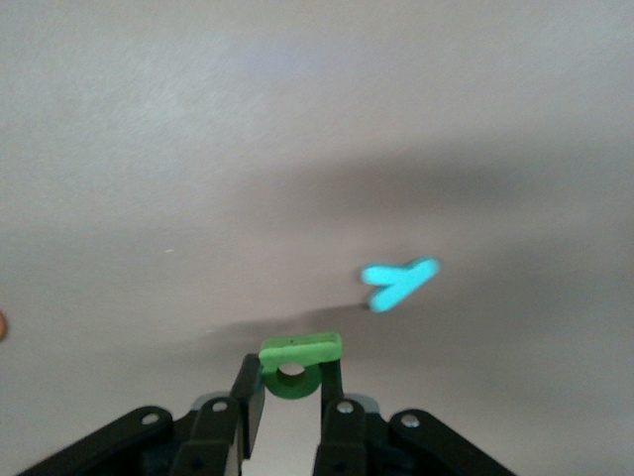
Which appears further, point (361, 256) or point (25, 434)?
point (25, 434)

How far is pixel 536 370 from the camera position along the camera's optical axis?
19.9 cm

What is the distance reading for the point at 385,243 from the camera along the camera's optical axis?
18.4 cm

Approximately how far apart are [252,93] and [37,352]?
17.8cm

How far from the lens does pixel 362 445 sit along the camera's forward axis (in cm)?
9.5

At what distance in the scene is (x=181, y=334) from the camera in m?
0.199

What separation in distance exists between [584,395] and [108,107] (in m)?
0.277

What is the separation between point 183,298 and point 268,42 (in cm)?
12.8

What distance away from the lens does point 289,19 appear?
6.36 inches

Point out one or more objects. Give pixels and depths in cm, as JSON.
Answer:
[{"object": "green letter", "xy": [306, 346], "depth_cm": 14.6}]

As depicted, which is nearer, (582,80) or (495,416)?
(582,80)

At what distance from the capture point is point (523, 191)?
6.94 inches

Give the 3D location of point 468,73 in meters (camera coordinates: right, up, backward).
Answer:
(0.064, 0.072, -0.165)

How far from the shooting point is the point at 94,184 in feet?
0.594

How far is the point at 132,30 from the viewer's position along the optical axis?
0.164 metres

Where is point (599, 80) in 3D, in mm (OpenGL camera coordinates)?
(121, 68, -164)

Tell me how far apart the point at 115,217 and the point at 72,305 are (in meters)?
0.055

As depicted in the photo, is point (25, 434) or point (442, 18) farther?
point (25, 434)
